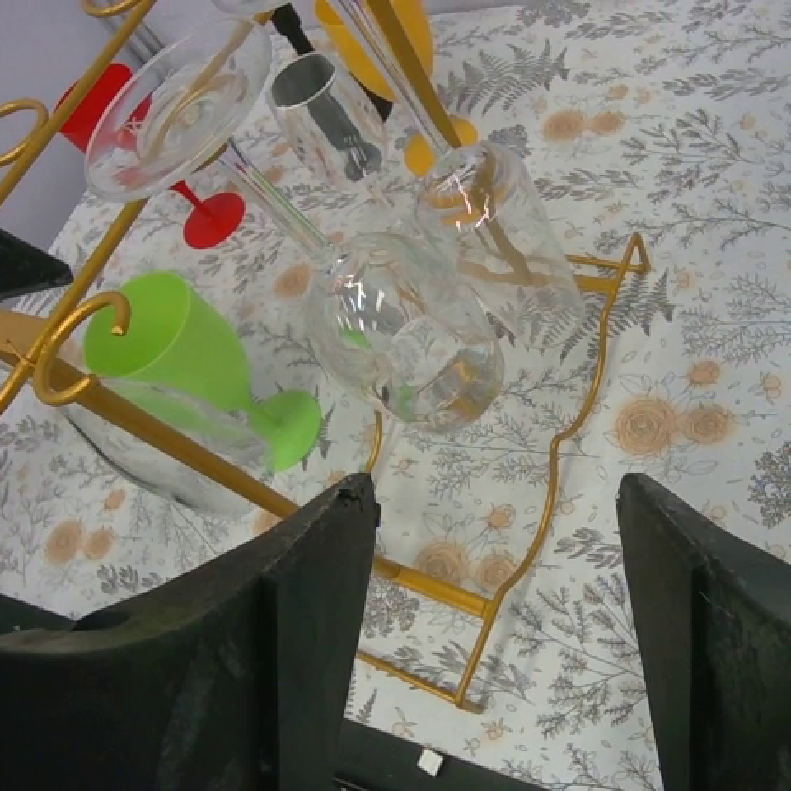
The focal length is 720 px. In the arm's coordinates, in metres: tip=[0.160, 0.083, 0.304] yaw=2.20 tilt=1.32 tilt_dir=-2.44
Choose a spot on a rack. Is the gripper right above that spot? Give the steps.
Rack: pixel (18, 338)
Spot straight below the gripper: (645, 648)
Error right in the picture ≈ -0.142 m
Error up in the picture ≈ 0.056 m
Picture right, in the arm's axes = (cos(yaw), sin(yaw)) = (cos(2.20), sin(2.20)) = (-0.589, 0.808)
Picture up, in the arm's axes = (-sin(yaw), cos(yaw)) = (-0.808, -0.589)
Move = error right × picture right + error up × picture up = -0.142 × (-0.589, 0.808) + 0.056 × (-0.808, -0.589) = (0.038, -0.148) m
Target = tip + move = (0.160, 0.083) + (0.038, -0.148) = (0.198, -0.065) m
Length of the move = √(0.038² + (-0.148)²) = 0.153 m
Lined up (within 0.02 m)? 0.153 ≥ 0.02, so no
